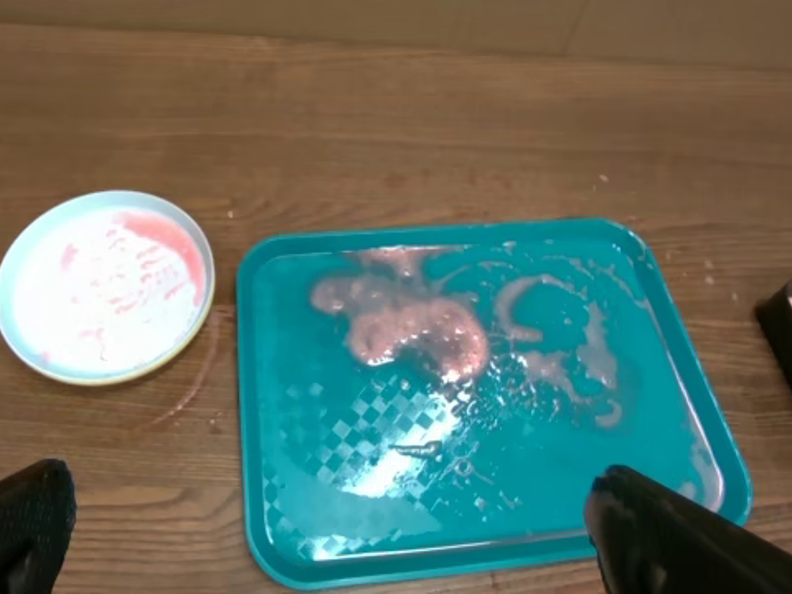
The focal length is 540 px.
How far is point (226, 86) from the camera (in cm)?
62.4
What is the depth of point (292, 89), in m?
0.629
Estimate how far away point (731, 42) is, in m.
0.672
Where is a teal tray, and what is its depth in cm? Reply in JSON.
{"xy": [421, 471], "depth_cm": 43.3}
